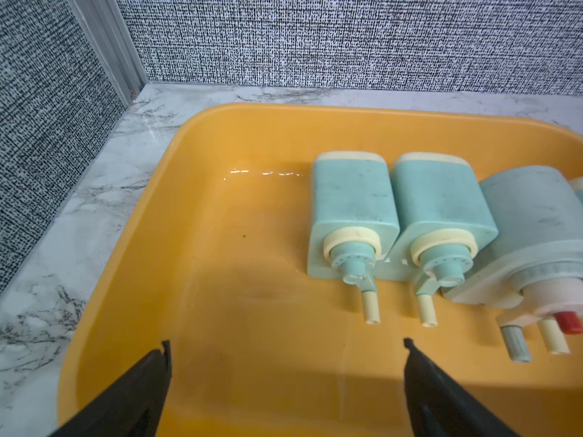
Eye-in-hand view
1. the depth at the point at (496,141)? (Unit: inches)
9.4 inches
2. What margin of depth does the point at (348,15) have over the point at (376,186)? (Unit: inches)
8.8 inches
3. The point at (546,406) — depth? (Unit: inches)
6.5 inches
4. How far off is the point at (212,305) from whoever took this picture? (Unit: inches)
7.4 inches
5. The point at (546,406) from the point at (348,15), distance? (Unit: inches)
18.3 inches
6. Estimate the camera's range to the point at (495,42). (Unit: inches)
16.1 inches
7. Distance of the point at (495,42) relative to the point at (376,186)? (Unit: inches)
17.5 inches
